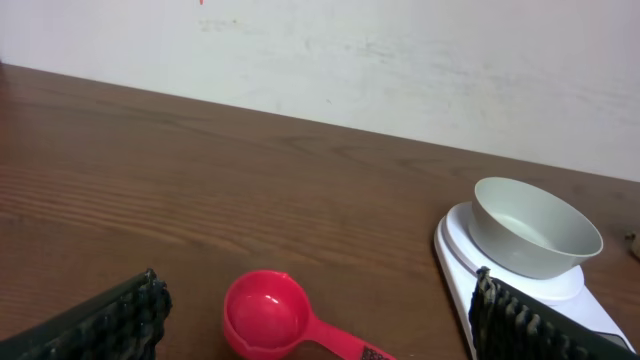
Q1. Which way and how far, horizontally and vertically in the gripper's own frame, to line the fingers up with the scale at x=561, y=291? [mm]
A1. It's 228mm to the right and 158mm down.

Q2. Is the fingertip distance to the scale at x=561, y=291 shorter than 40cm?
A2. Yes

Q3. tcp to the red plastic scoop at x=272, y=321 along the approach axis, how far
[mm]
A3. Approximately 111mm.

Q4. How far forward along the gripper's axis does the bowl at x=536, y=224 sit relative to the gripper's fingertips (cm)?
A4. Looks like 24cm.

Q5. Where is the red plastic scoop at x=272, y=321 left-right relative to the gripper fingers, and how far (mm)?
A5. Approximately 39mm to the left.

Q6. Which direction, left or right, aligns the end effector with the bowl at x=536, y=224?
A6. It's right for the bowl at x=536, y=224.

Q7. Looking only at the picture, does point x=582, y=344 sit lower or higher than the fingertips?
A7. Point x=582, y=344 is lower in the picture.

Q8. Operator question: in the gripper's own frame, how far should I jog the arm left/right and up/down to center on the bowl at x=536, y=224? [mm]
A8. Go 242mm to the right and 133mm down.

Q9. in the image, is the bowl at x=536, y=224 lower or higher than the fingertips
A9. The bowl at x=536, y=224 is higher in the image.

